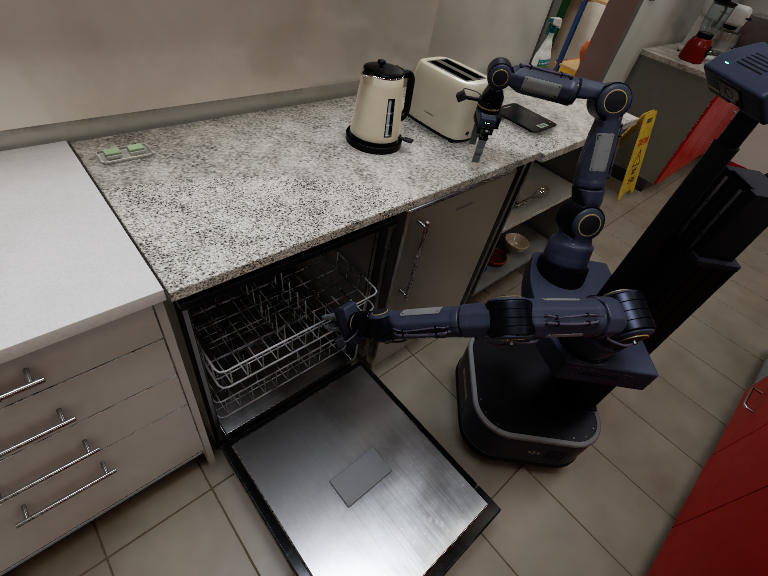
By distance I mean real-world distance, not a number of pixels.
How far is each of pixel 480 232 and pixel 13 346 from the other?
1.397 meters

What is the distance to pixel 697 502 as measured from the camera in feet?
4.595

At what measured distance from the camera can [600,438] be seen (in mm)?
1732

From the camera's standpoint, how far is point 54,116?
1000 mm

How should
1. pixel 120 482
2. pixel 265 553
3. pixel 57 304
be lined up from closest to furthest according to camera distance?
1. pixel 57 304
2. pixel 120 482
3. pixel 265 553

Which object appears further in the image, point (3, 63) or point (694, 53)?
point (694, 53)

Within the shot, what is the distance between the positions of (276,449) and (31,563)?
71.7 centimetres

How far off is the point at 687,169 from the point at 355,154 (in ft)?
13.216

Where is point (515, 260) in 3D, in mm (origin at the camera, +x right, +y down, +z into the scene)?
(734, -154, 2300)

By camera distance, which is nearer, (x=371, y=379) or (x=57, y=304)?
(x=57, y=304)

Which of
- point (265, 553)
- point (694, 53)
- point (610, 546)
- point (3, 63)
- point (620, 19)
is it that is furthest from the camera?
point (694, 53)

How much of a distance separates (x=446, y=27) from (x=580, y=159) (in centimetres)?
87.1

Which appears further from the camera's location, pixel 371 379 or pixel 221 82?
pixel 371 379

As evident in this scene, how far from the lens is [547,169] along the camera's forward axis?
91.50 inches

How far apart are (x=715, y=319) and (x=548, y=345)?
1925 mm

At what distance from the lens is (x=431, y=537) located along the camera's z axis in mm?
1218

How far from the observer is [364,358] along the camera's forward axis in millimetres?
1827

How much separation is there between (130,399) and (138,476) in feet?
1.196

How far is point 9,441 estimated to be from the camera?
80.1 centimetres

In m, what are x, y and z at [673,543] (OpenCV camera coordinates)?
(0.924, 0.815, 1.314)

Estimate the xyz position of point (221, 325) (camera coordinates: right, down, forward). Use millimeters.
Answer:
(-661, 153, 1675)

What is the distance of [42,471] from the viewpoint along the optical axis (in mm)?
908

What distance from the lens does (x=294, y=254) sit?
3.206ft
